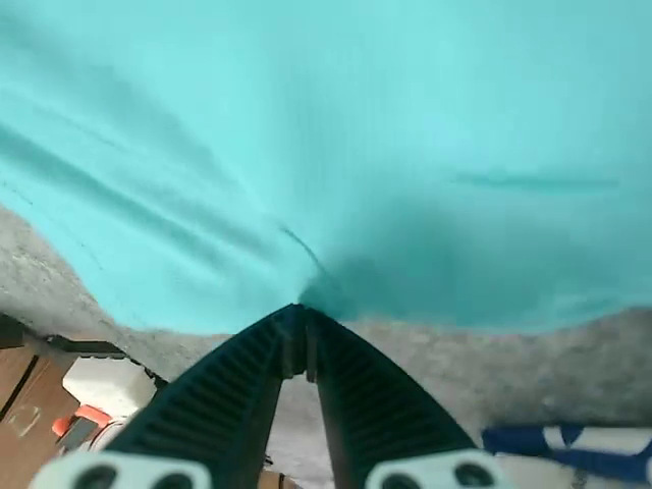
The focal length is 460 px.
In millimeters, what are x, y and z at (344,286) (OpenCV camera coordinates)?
(2, 11, 126)

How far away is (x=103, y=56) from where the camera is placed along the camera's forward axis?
3.73 inches

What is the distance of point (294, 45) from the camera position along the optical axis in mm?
80

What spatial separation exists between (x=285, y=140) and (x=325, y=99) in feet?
0.047

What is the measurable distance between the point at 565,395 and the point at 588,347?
26 mm

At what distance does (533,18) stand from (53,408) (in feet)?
1.421

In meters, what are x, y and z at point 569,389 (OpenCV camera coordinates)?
(0.064, 0.040, 0.127)

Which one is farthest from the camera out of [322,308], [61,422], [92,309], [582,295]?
[61,422]

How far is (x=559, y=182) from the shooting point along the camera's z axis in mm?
82

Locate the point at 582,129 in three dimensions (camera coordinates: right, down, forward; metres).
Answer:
(0.039, -0.018, 0.074)

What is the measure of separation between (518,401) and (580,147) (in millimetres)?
93

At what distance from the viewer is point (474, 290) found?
0.362 ft

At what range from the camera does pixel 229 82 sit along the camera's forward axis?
0.090 m

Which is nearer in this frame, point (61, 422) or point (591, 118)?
point (591, 118)

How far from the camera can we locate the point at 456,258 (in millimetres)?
104

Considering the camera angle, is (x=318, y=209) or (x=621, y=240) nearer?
(x=621, y=240)

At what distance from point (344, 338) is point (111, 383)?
0.160 m

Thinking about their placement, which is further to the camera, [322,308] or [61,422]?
[61,422]

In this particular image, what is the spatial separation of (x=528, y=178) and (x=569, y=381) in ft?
0.229

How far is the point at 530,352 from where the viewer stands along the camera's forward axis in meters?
0.121

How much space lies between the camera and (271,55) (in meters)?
0.083

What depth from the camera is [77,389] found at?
0.243 metres

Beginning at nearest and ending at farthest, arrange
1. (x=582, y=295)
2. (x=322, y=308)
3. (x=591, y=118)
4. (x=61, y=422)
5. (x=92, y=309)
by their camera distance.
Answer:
(x=591, y=118), (x=582, y=295), (x=322, y=308), (x=92, y=309), (x=61, y=422)
